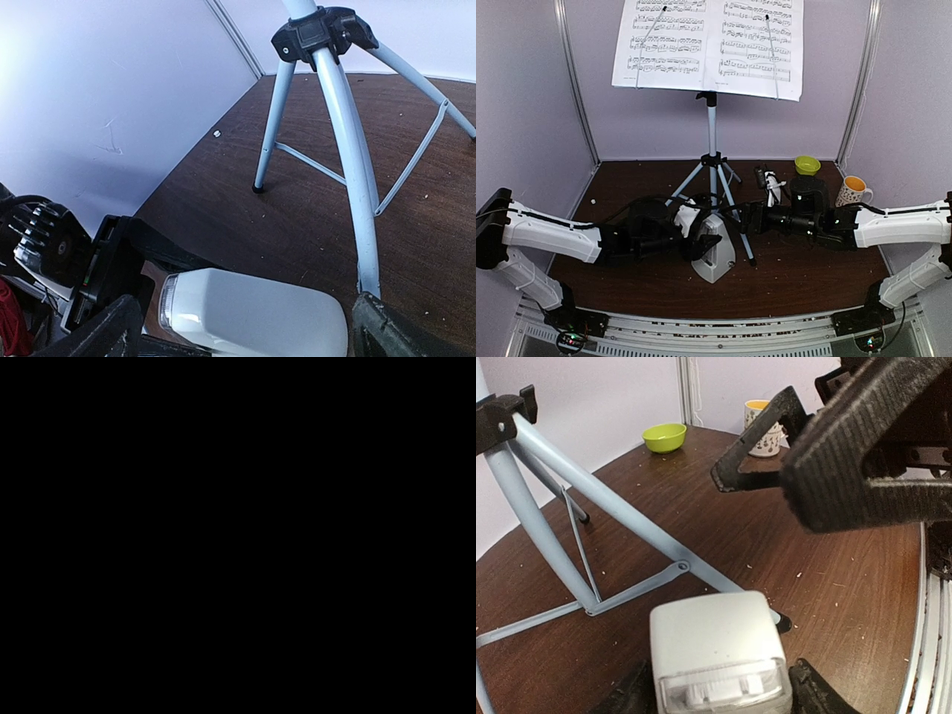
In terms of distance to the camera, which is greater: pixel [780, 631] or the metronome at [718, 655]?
Pixel [780, 631].
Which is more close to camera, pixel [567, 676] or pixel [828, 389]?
Pixel [828, 389].
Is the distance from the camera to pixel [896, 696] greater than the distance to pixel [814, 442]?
Yes.
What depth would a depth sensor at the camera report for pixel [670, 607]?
7.6 cm.
